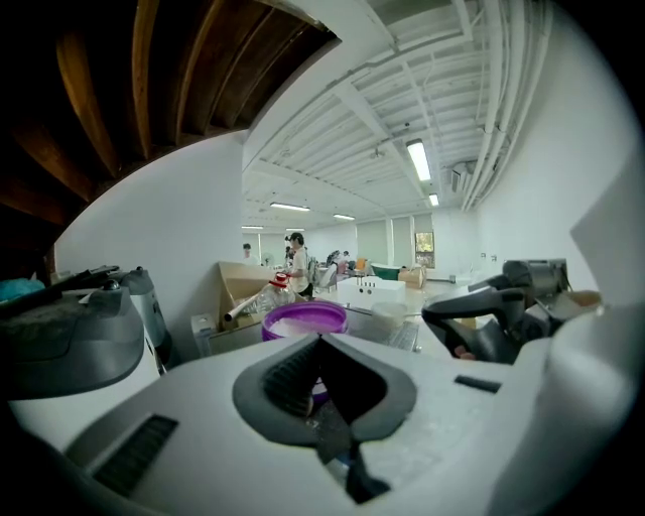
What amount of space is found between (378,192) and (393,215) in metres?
2.043

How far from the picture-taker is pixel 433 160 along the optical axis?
1997mm

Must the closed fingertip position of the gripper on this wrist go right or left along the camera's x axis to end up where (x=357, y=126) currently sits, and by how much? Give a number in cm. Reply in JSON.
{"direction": "right", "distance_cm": 44.2}

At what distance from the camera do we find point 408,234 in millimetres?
5116

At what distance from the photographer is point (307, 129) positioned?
1494 mm

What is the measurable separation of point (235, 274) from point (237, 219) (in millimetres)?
566

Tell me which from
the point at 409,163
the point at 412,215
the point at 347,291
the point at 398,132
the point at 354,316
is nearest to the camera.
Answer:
the point at 354,316

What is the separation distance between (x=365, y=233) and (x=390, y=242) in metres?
1.033

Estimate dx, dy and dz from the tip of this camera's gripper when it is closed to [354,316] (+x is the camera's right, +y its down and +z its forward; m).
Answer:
(0.135, 0.190, 0.489)

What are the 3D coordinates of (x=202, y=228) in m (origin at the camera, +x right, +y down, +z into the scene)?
(-1.022, -0.264, 1.117)

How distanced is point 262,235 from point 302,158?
13.261 feet

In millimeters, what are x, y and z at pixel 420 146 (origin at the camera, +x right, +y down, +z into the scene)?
(1124, -1248, 1280)

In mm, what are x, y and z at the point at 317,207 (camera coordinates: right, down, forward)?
(-57, -1637, 4682)

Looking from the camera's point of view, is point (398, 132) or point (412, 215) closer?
point (398, 132)

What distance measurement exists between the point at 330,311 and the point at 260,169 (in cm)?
245.8

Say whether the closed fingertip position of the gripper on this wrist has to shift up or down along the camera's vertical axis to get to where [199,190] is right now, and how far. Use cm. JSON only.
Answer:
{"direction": "up", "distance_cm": 64.5}

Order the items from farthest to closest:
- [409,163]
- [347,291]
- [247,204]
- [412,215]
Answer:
[412,215] → [247,204] → [347,291] → [409,163]

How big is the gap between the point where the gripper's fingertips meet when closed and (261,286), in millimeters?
1352

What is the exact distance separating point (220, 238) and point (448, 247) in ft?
19.777

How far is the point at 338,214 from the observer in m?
5.206

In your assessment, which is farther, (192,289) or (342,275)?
(342,275)

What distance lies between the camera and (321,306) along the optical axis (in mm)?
346

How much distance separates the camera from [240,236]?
4.630 ft

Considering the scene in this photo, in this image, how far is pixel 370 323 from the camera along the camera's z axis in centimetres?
53.4

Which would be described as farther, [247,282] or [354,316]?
[247,282]

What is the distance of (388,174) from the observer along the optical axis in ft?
8.910

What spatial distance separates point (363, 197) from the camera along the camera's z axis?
405.4 cm
